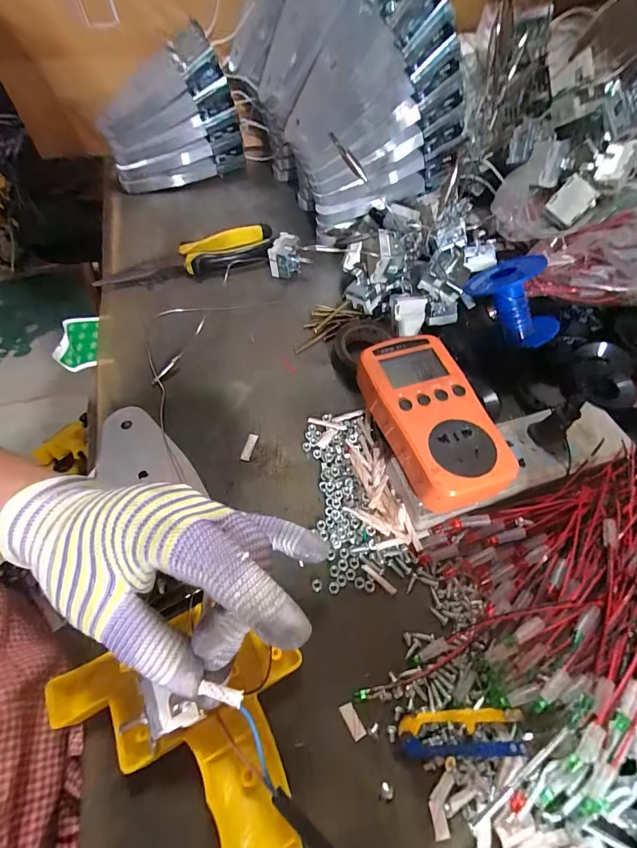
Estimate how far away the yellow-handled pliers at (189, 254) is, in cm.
41.5
